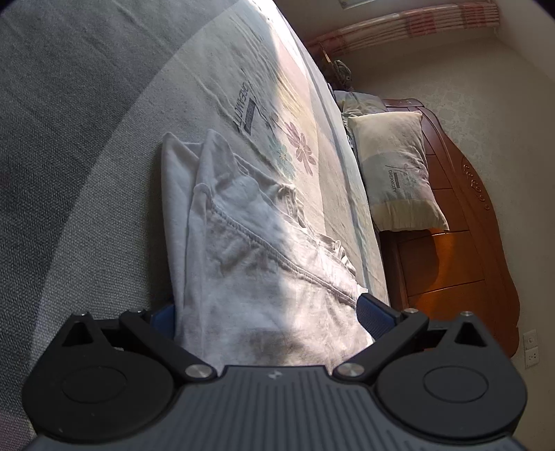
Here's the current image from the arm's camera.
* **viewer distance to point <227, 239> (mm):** 186
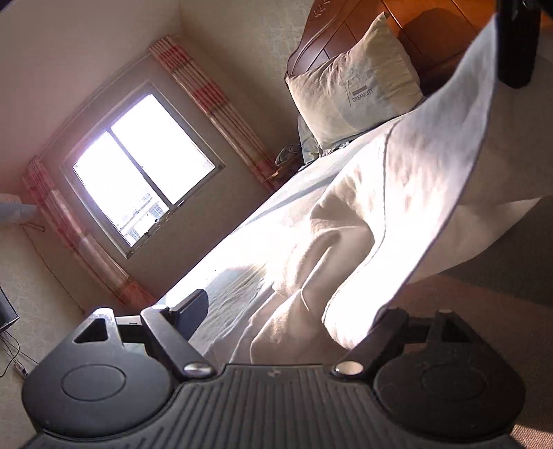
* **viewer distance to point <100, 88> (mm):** 2080
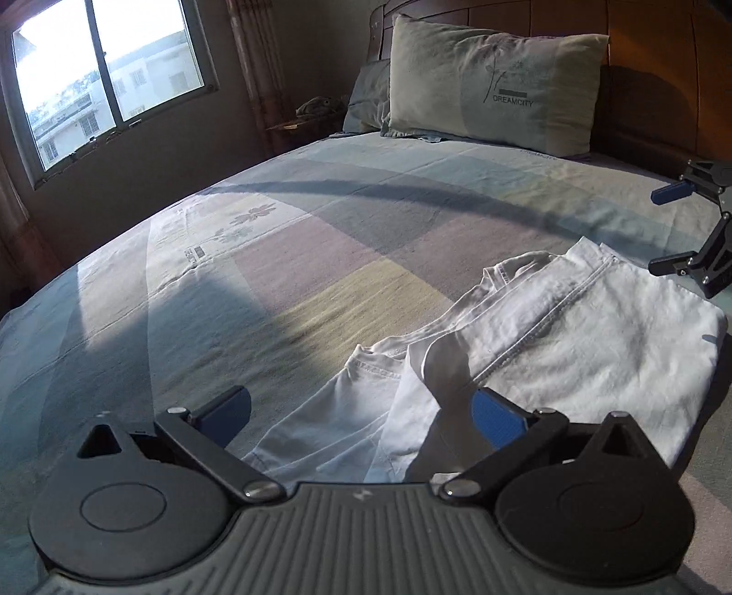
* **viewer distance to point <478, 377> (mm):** 275
